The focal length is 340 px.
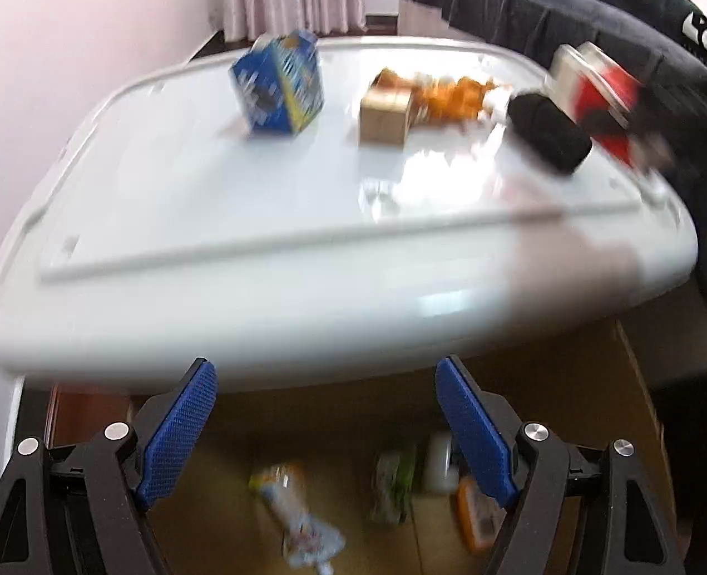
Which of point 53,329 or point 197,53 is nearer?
point 53,329

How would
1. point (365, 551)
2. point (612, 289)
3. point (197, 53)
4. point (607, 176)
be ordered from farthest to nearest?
1. point (197, 53)
2. point (365, 551)
3. point (607, 176)
4. point (612, 289)

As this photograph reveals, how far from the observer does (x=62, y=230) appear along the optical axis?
0.625 feet

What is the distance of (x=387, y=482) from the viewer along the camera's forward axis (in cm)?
39.4

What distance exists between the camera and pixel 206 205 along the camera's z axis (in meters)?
0.202

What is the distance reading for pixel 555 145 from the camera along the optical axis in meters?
0.226

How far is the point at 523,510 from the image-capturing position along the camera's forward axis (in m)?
0.051

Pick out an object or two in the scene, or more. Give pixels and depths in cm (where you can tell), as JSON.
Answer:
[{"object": "cardboard box", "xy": [626, 392]}, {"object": "green wrapper", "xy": [392, 487], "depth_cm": 39.0}, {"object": "orange packet", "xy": [479, 517], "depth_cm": 35.0}, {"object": "drink pouch", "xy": [298, 510], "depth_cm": 35.7}]

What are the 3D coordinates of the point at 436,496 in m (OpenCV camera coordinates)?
(0.116, 0.279, 0.386)

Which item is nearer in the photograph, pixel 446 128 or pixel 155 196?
pixel 155 196

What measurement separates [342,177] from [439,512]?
423 mm

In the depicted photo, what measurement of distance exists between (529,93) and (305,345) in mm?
281

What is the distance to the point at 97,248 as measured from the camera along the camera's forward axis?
0.179 metres

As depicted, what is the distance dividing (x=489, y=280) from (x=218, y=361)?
0.451ft

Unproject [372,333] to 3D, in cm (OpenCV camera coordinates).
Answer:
(0.9, 2.1, 15.5)

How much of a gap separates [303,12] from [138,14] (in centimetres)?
110.7

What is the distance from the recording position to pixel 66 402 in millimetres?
443

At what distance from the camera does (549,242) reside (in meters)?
0.185
